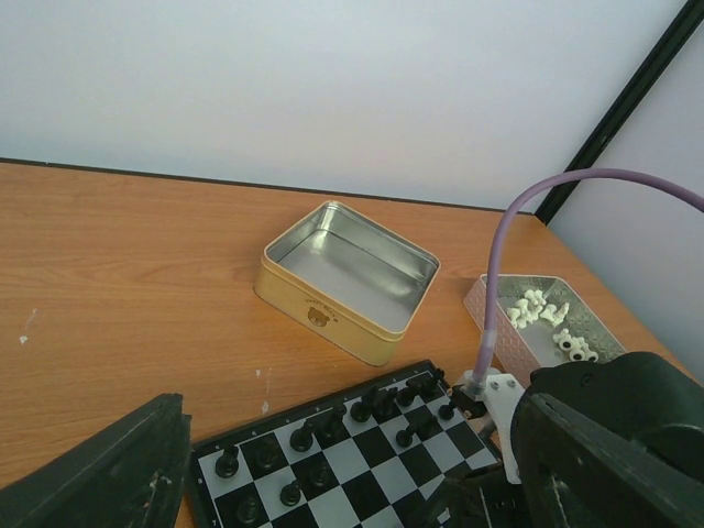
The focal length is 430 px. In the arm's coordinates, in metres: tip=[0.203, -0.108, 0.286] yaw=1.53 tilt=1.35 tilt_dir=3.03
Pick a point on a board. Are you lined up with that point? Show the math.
Board: pixel (380, 481)
Where the gripper would land, going straight down: below the picture
Error right in the picture ≈ 0.111 m
Error up in the picture ≈ 0.121 m
Picture right, in the arm's axes = (cos(yaw), sin(yaw)) = (cos(1.53), sin(1.53)) = (0.041, 0.999)
Picture up, in the arm's axes = (-sin(yaw), cos(yaw)) = (-0.999, 0.041)
Move = error right × picture right + error up × picture up = 0.111 × (0.041, 0.999) + 0.121 × (-0.999, 0.041) = (-0.116, 0.116) m
Target = tip + move = (0.203, -0.108) + (-0.116, 0.116) = (0.087, 0.008) m
Length of the move = √((-0.116)² + 0.116²) = 0.164 m
Lined up (within 0.02 m)? 0.164 ≥ 0.02, so no
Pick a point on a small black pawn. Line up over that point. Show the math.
Small black pawn: pixel (228, 464)
Where the gripper would land, going straight down: below the picture
Error right in the picture ≈ -0.016 m
Error up in the picture ≈ 0.107 m
Picture right, in the arm's axes = (cos(yaw), sin(yaw)) = (cos(1.53), sin(1.53)) = (0.041, 0.999)
Picture up, in the arm's axes = (-sin(yaw), cos(yaw)) = (-0.999, 0.041)
Move = error right × picture right + error up × picture up = -0.016 × (0.041, 0.999) + 0.107 × (-0.999, 0.041) = (-0.108, -0.012) m
Target = tip + move = (0.203, -0.108) + (-0.108, -0.012) = (0.095, -0.120) m
Length of the move = √((-0.108)² + (-0.012)²) = 0.109 m
Lined up before moving (within 0.02 m)? 0.109 ≥ 0.02, so no
